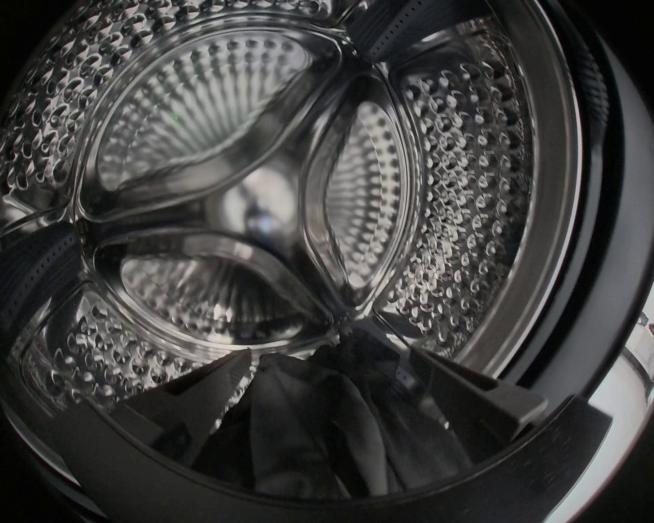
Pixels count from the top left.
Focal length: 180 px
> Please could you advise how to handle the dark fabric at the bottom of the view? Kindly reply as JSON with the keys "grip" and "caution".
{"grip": "pinch a raised fold gently and lift slowly", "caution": "avoid snagging the cloth on nearby edges"}
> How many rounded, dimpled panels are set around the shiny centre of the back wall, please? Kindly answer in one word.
Three
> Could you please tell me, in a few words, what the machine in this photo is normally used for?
Washing clothes
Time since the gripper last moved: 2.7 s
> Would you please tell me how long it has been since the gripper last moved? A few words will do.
2.7 seconds
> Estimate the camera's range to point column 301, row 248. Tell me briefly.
Roughly 219 mm from the viewpoint.
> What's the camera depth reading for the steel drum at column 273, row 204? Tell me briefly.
It's roughly 182 mm from the lens.
